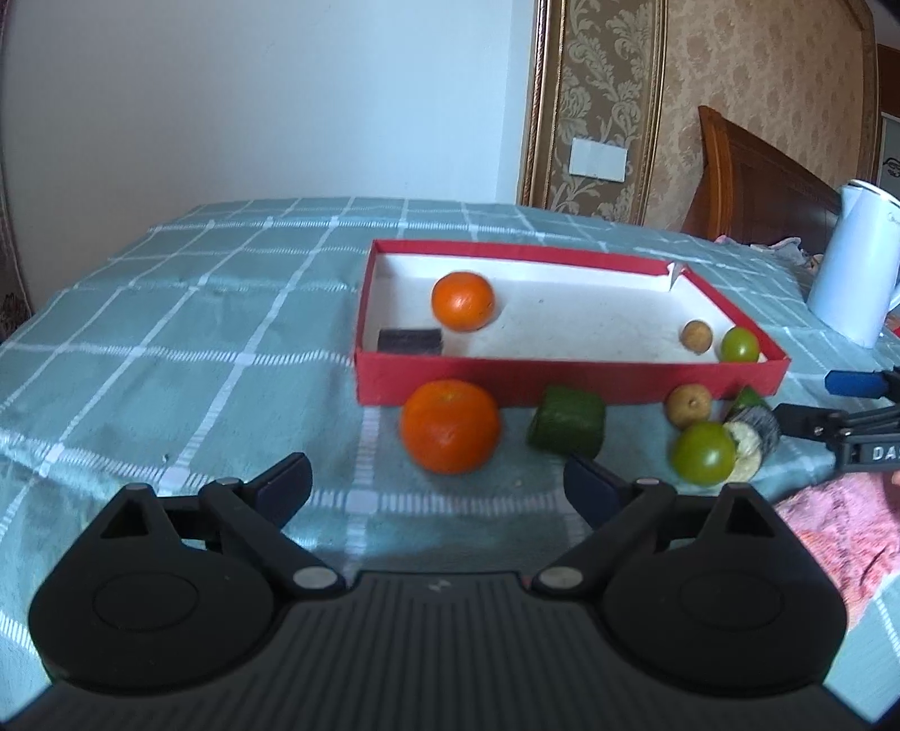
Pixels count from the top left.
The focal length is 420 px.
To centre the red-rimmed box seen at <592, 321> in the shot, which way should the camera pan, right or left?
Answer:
Right.
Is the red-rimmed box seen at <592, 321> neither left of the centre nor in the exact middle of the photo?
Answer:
Yes.
